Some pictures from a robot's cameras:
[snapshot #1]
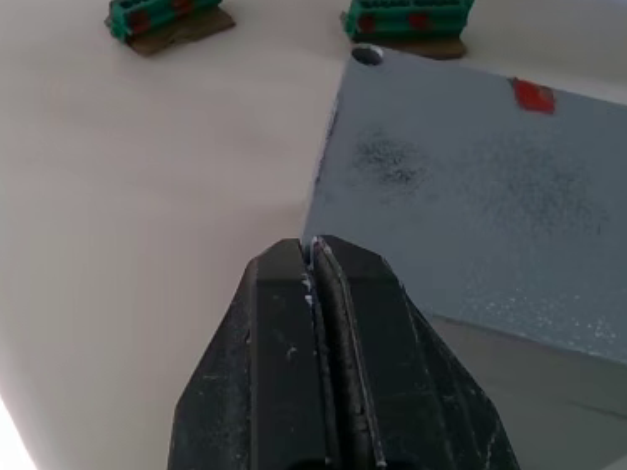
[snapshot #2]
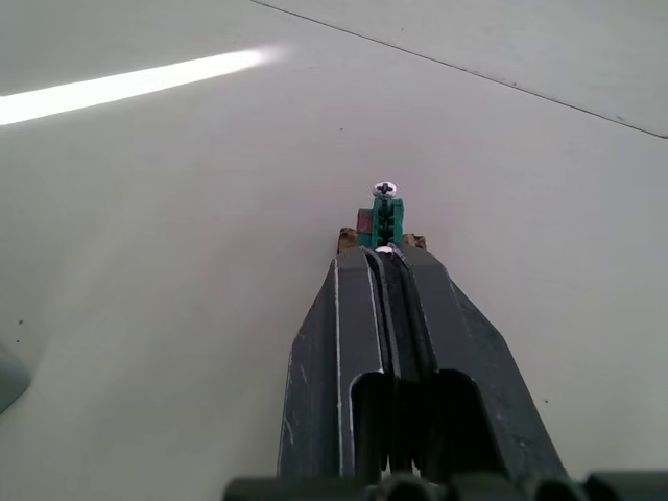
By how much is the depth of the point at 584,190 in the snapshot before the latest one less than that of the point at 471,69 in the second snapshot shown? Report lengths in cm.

4.4 centimeters

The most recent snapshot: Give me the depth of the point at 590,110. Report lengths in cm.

16.7 centimeters

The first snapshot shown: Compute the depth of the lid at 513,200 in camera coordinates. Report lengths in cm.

13.1 centimeters

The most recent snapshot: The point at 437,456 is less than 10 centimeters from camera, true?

yes

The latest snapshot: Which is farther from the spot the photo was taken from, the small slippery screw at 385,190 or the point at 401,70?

the point at 401,70

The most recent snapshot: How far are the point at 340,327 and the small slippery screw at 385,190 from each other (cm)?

6.0 centimeters

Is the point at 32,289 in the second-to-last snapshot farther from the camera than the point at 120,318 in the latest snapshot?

yes

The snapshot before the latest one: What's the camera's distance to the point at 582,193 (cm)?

13.5 centimeters

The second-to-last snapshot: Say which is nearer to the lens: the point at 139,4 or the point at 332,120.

the point at 332,120

